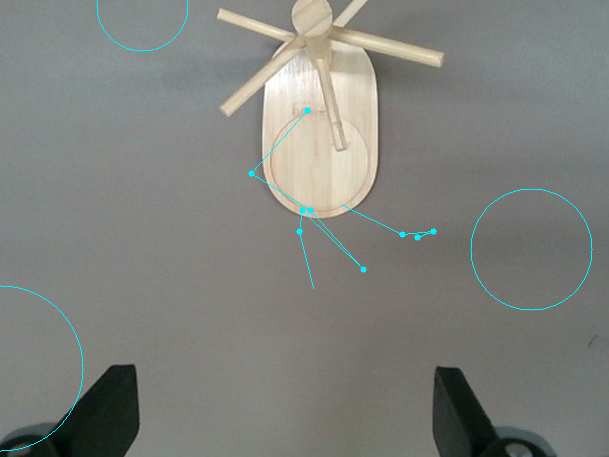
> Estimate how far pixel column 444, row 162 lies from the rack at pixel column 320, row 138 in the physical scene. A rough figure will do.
approximately 154 mm
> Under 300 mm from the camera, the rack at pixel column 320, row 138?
nope
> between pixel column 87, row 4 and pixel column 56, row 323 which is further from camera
pixel column 56, row 323
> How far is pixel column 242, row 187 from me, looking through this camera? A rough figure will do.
approximately 624 mm
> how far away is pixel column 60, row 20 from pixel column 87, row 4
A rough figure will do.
approximately 38 mm
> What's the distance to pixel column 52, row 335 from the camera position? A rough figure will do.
approximately 684 mm
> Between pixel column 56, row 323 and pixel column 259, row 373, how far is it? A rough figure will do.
approximately 277 mm
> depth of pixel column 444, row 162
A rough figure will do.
approximately 604 mm
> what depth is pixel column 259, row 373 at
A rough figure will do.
approximately 683 mm
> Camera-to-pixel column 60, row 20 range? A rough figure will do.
approximately 587 mm
